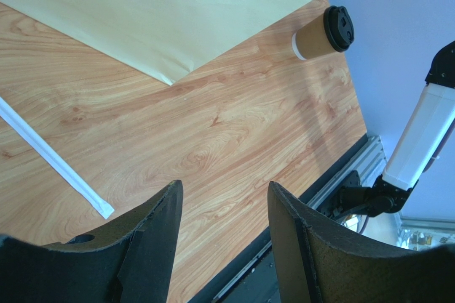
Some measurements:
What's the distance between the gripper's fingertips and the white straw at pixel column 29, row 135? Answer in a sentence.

Distance from the claw tips to the white straw at pixel column 29, row 135 is estimated at 9.2 in.

